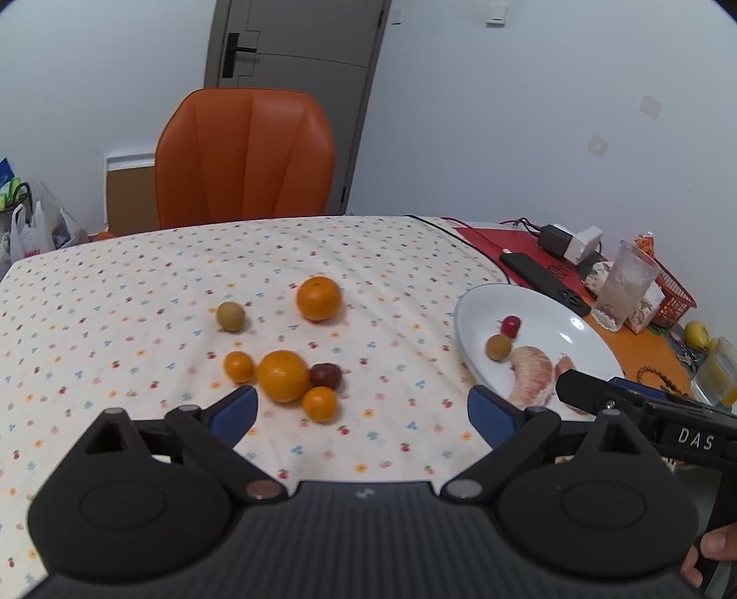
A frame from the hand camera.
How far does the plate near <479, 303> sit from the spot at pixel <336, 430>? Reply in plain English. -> Between the spot at pixel <336, 430> and the plate near <479, 303>, the distance is 20.6 centimetres.
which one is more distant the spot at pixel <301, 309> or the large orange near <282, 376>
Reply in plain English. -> Of the spot at pixel <301, 309> and the large orange near <282, 376>, the more distant from the viewpoint is the spot at pixel <301, 309>.
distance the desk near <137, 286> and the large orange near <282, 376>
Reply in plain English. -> Between the desk near <137, 286> and the large orange near <282, 376>, the distance is 21.7 centimetres.
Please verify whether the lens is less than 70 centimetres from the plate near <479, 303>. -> Yes.
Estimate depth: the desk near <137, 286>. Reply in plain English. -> Measured from the camera, the desk near <137, 286> is 31.4 centimetres away.
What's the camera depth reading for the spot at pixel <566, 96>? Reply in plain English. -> The distance from the camera to the spot at pixel <566, 96> is 72.7 centimetres.
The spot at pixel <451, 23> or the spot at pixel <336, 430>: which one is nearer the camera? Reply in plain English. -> In this photo, of the spot at pixel <451, 23> and the spot at pixel <336, 430>, the one closer to the camera is the spot at pixel <336, 430>.
